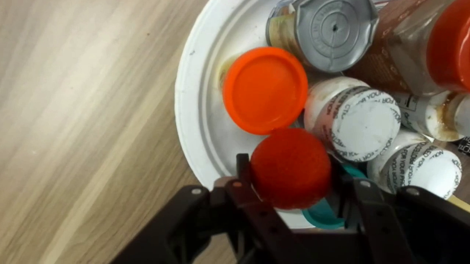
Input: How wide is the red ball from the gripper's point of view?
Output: 4 centimeters
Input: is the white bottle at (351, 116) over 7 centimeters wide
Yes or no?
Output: no
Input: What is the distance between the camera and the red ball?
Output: 14 centimeters
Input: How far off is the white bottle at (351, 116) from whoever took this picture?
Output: 14 centimeters
